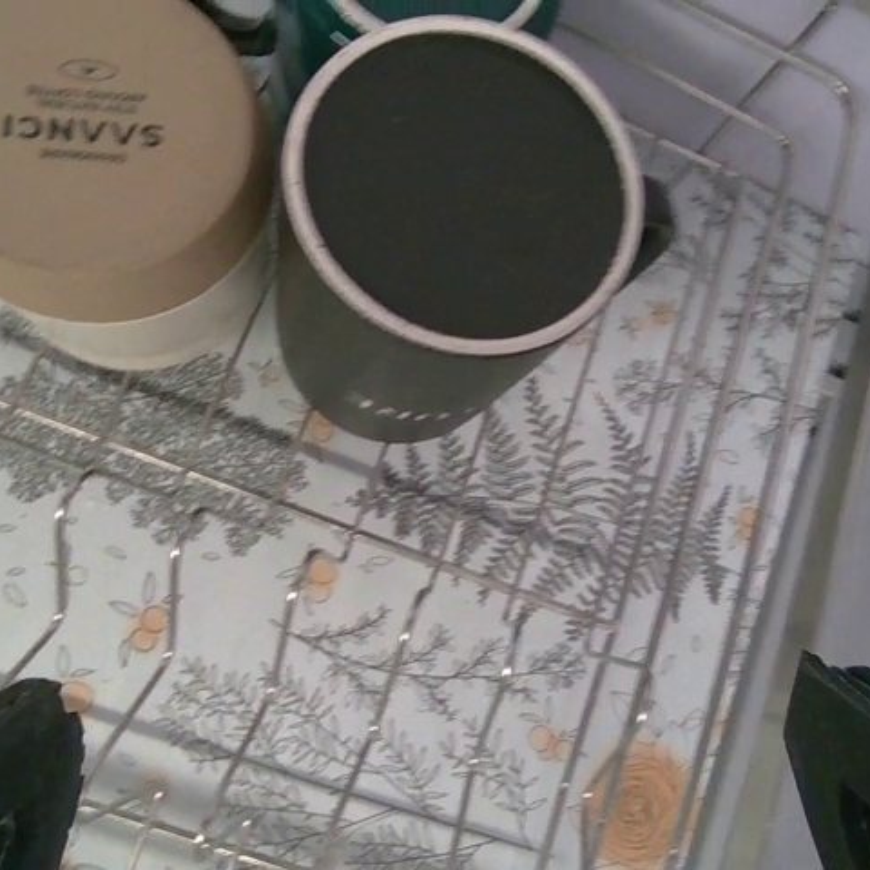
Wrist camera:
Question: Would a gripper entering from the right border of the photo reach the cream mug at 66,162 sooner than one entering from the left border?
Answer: no

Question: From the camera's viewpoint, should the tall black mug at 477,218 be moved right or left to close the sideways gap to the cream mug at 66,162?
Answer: left

